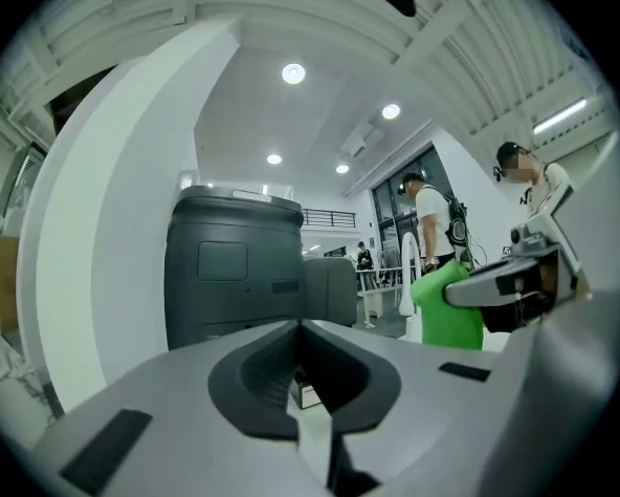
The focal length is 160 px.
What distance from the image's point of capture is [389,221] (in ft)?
17.91

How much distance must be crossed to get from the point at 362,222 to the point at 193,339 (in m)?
6.73

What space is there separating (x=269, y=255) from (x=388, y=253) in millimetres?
5671

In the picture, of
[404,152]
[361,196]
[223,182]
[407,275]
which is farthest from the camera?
[361,196]

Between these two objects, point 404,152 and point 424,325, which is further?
point 404,152

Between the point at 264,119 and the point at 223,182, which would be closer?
the point at 264,119

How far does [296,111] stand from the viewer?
3.38m

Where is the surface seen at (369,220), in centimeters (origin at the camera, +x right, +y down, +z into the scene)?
(239.5, -111.5, 614.0)

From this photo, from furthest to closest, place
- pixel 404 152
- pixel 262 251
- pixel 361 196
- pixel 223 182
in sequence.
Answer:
pixel 361 196, pixel 223 182, pixel 404 152, pixel 262 251

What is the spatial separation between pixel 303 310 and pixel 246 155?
552.8cm

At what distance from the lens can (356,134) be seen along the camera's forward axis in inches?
161.51

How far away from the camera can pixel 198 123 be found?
2.96 metres

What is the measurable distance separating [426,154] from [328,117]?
10.449 feet

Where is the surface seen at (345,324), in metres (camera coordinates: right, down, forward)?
(0.215, 0.457, 0.890)

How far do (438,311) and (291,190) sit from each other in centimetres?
651.8

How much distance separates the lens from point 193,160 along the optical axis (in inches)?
81.49

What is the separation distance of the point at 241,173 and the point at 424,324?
639.7 cm

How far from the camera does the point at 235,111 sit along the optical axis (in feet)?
9.92

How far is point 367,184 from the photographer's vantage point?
593.5cm

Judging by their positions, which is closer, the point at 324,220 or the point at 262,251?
the point at 262,251

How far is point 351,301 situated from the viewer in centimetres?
89.5

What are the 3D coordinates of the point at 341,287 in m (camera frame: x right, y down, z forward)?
(0.182, 0.223, 0.875)

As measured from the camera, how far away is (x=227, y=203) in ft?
1.49
